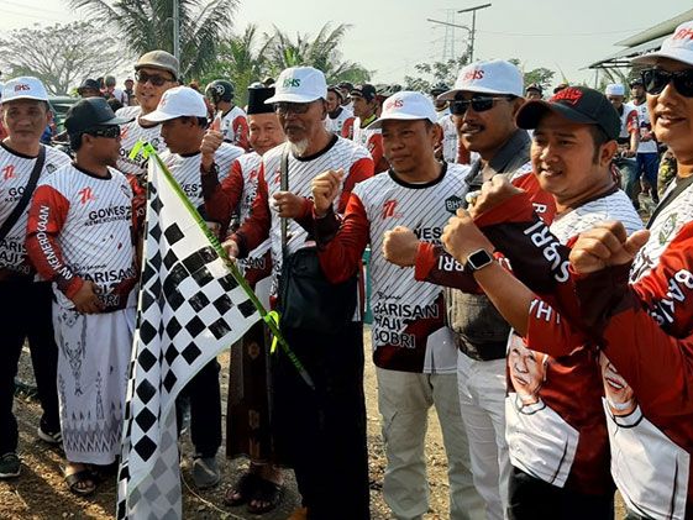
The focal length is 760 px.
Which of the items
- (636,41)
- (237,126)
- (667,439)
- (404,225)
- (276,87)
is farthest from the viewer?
(636,41)

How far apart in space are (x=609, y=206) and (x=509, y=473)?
99cm

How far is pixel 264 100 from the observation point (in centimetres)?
489

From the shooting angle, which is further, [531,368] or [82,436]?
[82,436]

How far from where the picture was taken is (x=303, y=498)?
4053 millimetres

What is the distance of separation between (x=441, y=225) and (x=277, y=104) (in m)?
1.25

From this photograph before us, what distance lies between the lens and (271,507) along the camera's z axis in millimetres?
4341

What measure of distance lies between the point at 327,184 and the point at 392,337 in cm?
80

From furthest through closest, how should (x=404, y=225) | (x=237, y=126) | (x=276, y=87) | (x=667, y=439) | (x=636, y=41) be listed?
1. (x=636, y=41)
2. (x=237, y=126)
3. (x=276, y=87)
4. (x=404, y=225)
5. (x=667, y=439)

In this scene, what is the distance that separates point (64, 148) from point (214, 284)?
5.03 meters

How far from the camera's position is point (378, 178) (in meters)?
3.74

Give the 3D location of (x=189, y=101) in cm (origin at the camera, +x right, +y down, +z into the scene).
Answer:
(-99, -100, 482)

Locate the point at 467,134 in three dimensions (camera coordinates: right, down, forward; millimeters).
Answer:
(556, -579, 3454)

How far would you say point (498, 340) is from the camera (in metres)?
3.10

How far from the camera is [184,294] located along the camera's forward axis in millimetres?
3496

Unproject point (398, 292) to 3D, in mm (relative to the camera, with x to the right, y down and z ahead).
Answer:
(249, 154, 3617)

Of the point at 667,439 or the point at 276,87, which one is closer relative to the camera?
the point at 667,439

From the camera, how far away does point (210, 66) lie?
27.5m

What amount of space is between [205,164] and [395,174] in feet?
4.98

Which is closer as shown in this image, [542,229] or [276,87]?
[542,229]

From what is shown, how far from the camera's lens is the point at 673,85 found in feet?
6.67

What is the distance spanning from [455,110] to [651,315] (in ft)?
6.21

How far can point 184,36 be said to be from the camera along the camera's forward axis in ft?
87.0
